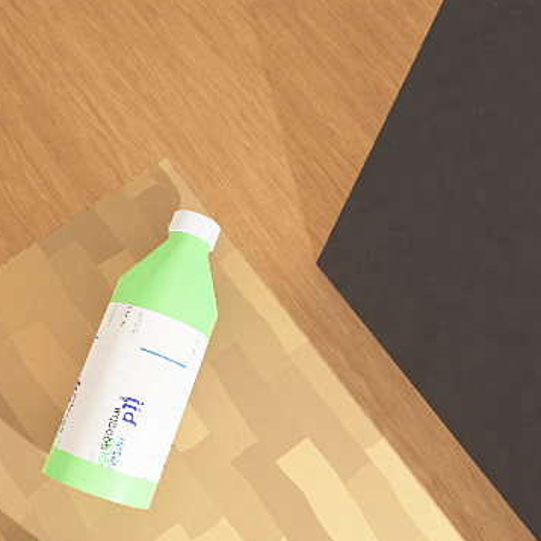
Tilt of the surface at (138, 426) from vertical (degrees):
63 degrees
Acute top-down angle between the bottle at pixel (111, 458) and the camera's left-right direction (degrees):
72 degrees
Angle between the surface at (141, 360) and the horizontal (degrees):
6 degrees
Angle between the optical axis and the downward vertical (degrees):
18 degrees
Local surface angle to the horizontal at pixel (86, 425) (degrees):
23 degrees
